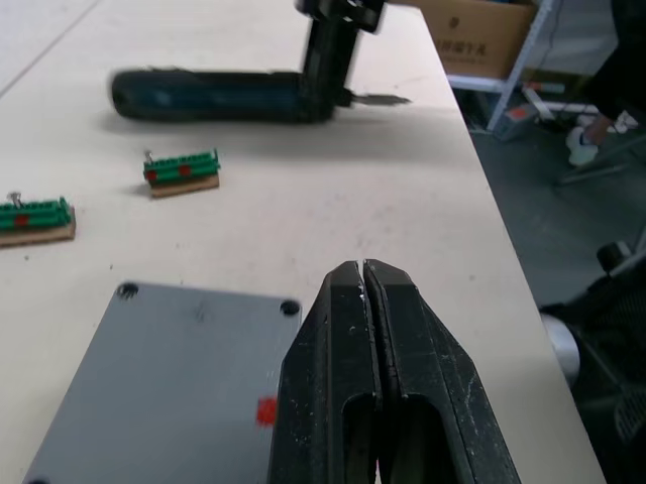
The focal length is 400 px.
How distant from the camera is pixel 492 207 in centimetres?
28.9

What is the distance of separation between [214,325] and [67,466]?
5.9 cm

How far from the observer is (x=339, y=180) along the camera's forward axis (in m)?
0.289

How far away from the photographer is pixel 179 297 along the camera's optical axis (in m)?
0.154

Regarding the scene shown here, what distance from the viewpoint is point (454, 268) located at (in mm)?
247

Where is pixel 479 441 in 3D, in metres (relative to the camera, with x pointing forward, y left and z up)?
(0.055, -0.022, -0.028)

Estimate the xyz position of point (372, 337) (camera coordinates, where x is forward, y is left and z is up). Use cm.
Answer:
(6.7, -0.8, -1.6)

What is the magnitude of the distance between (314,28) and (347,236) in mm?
149

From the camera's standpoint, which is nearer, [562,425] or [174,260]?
[562,425]

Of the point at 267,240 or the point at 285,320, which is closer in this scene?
the point at 285,320

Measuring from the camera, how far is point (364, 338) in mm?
66

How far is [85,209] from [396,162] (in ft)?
0.722

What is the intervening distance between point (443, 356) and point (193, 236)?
0.204m

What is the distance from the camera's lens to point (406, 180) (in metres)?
0.298

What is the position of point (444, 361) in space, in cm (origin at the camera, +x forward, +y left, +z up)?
(6.4, -1.9, -1.9)

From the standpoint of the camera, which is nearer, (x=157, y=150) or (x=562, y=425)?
(x=562, y=425)

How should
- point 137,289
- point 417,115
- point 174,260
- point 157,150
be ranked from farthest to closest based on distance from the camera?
point 417,115, point 157,150, point 174,260, point 137,289

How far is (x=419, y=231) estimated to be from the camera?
0.868ft

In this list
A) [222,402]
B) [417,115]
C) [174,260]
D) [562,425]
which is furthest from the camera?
[417,115]

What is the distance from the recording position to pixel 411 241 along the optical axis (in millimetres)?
258

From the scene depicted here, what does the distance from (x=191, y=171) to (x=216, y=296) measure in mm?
132

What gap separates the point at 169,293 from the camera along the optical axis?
6.08 inches

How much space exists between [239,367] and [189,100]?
0.224 metres
